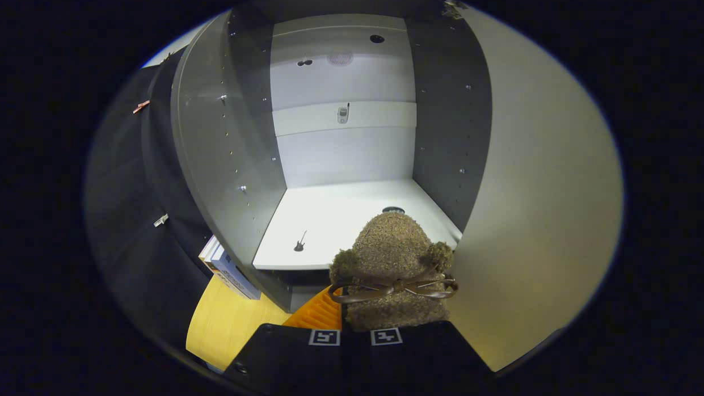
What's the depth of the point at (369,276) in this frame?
10.9 centimetres.
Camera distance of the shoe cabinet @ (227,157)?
20.5 centimetres.
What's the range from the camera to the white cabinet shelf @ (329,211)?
37.3 centimetres.
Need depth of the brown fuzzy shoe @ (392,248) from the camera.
12.3 centimetres.
